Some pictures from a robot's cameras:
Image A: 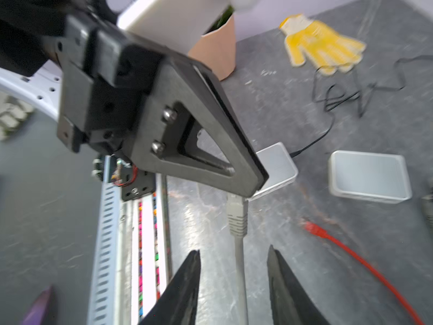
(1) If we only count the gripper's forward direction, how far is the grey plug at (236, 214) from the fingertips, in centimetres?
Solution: Around 2.7 centimeters.
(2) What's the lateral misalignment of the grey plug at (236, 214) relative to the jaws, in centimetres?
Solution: Right 0.3 centimeters.
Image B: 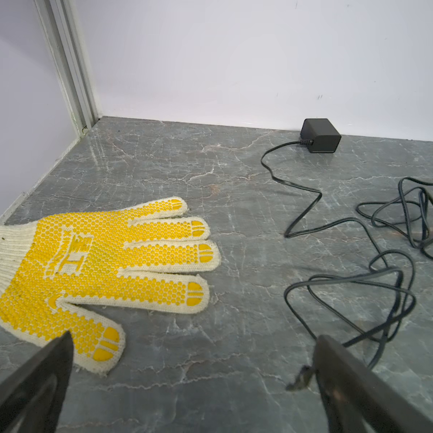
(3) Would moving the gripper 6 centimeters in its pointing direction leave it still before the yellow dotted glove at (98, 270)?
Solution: Yes.
